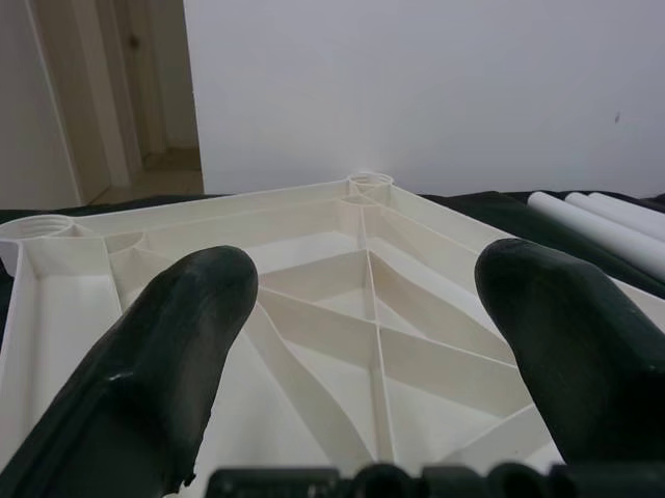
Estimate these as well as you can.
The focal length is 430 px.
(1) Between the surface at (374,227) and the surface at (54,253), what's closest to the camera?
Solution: Pretty sure it's the surface at (54,253).
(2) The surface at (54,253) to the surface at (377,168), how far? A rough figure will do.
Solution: Just about 15 inches.
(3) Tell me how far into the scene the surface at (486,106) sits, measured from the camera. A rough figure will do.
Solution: About 23 inches from the camera.
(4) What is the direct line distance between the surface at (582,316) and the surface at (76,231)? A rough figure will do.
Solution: That's roughly 15 inches.
